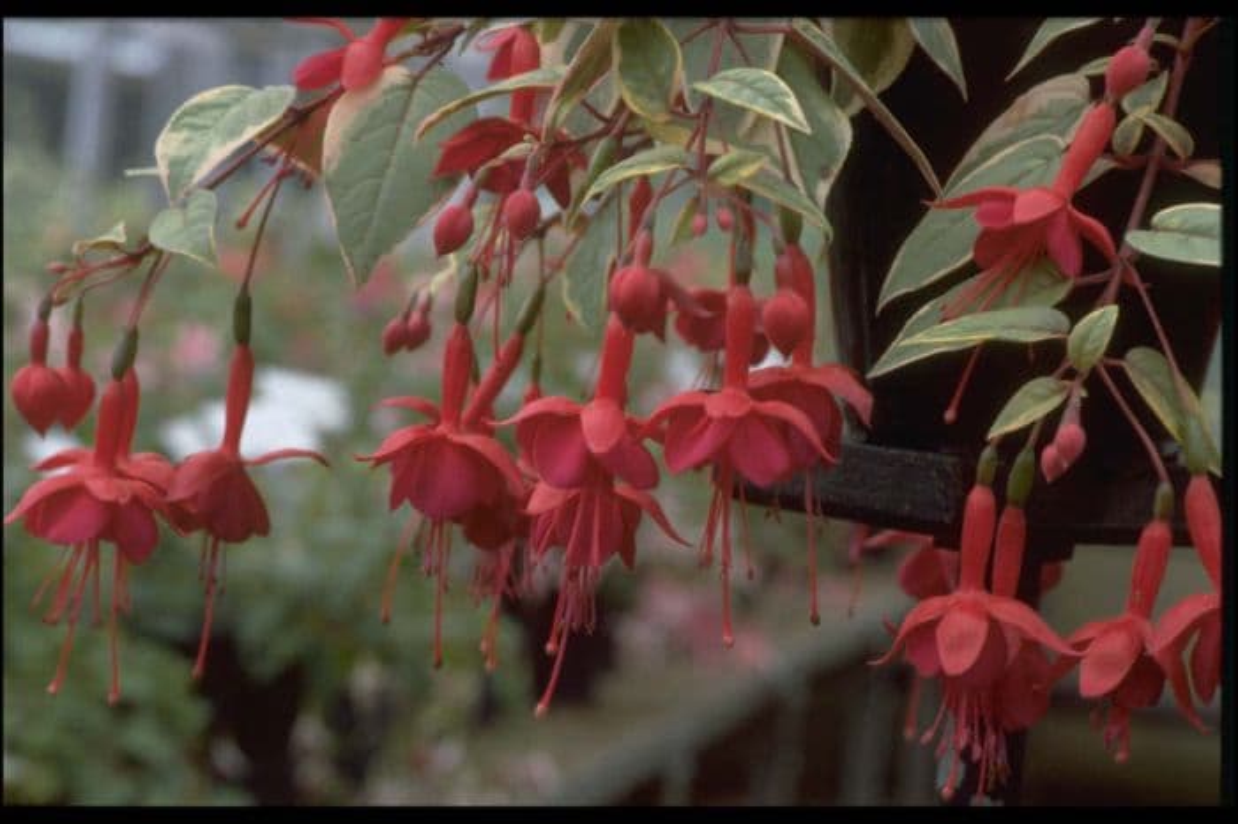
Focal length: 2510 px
<question>quick q: the fuchsia flower seen at (588,488) under 80 centimetres from the cam?</question>
<answer>yes</answer>
<question>Find the distance between the red fuchsia flower seen at (809,395) and the hanging fuchsia blossom seen at (733,437). In cm, please. No need to be exact. Write numbers in words.</question>
<answer>three centimetres</answer>
<question>What's the 3D distance the fuchsia flower seen at (588,488) to the green leaf seen at (386,161)? In cm, please. No need to be exact. Write numbers in words.</question>
<answer>eight centimetres</answer>
<question>Depth reading at the red fuchsia flower seen at (809,395)? In cm, please. No need to be exact. Write numbers in words.</question>
<answer>forty-nine centimetres</answer>
<question>Camera distance of the green leaf seen at (386,161)? In cm, please. No need to be exact. Write numbers in words.</question>
<answer>fifty-one centimetres</answer>
<question>Which is at less depth: the surface at (881,209) or the surface at (1102,656)?</question>
<answer>the surface at (1102,656)</answer>
